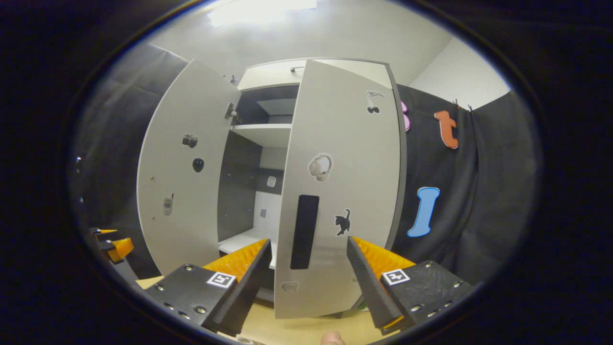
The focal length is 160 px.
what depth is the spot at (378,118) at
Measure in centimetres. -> About 29cm.
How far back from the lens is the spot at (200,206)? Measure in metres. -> About 0.32m.
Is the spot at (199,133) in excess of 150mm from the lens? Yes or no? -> Yes.
